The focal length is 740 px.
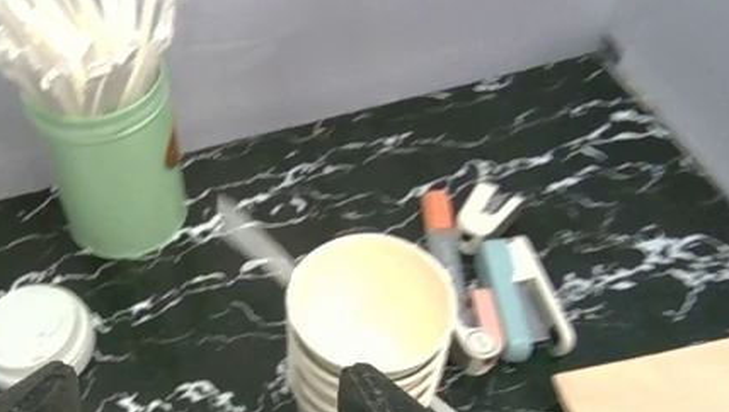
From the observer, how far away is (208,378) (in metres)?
0.544

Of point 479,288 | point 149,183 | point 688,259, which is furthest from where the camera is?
point 688,259

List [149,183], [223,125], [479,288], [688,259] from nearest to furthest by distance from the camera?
1. [149,183]
2. [479,288]
3. [688,259]
4. [223,125]

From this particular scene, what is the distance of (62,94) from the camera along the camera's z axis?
46.7 centimetres

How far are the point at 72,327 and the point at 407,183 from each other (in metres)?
0.326

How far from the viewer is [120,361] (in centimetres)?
54.5

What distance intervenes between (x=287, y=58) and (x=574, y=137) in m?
0.284

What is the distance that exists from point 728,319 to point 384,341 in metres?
0.369

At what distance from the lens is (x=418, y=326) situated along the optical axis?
1.272 feet

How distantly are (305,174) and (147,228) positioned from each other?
0.534ft

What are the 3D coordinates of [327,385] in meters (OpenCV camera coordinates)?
(-0.020, 0.094, 0.383)

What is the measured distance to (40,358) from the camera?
506mm

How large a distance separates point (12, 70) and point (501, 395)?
1.345ft

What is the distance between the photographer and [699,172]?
2.410ft

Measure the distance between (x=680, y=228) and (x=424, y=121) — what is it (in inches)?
9.61

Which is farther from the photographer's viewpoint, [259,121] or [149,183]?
[259,121]

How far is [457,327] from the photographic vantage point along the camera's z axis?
1.840 ft

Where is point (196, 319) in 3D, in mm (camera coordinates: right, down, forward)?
(-135, 91, 577)

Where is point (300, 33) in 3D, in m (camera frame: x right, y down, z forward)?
(-0.062, -0.158, 0.704)

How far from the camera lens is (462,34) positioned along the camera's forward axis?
789 millimetres

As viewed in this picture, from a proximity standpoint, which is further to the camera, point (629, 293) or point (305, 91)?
point (305, 91)

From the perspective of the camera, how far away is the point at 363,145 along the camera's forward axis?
0.723 meters

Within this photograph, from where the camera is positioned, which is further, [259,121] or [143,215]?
[259,121]
